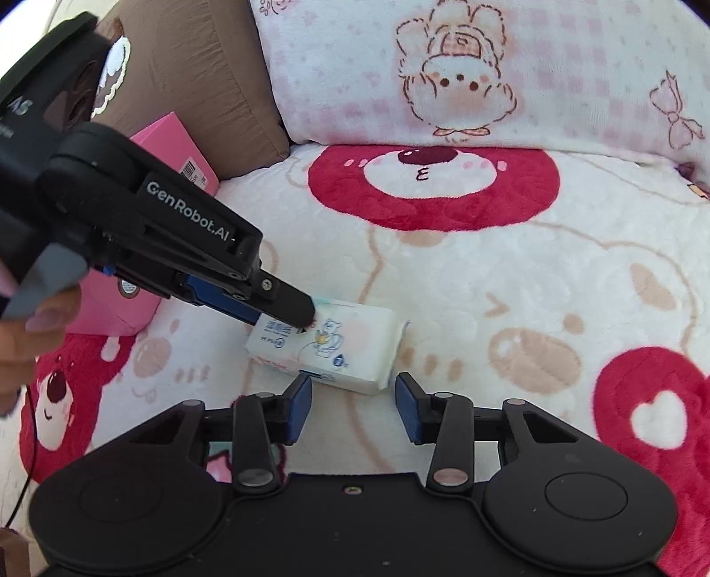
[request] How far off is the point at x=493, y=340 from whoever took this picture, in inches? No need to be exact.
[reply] About 6 in.
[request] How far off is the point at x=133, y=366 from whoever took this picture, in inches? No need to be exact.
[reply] About 9 in.
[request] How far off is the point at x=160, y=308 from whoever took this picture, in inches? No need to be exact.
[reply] About 10 in.
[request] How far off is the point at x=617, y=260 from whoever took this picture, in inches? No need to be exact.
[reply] About 6 in.
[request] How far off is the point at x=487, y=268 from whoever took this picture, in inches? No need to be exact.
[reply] About 7 in.
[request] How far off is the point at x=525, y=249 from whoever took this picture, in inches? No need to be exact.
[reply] About 7 in.
